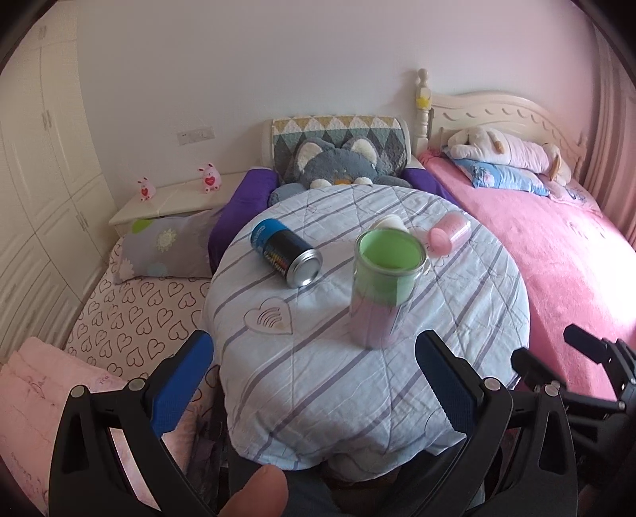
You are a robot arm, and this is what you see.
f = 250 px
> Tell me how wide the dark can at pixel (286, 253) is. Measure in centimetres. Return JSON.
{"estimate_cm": 6.0}
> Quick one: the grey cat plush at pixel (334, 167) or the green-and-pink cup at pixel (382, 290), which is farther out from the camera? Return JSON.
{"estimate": "grey cat plush"}
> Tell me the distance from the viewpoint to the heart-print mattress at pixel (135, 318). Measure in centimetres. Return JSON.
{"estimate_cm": 83.7}
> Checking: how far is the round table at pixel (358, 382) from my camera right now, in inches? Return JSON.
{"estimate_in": 9.6}
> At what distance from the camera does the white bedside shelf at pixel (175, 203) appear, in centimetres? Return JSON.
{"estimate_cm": 119.9}
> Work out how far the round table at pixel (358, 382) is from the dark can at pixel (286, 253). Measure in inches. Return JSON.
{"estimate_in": 7.4}
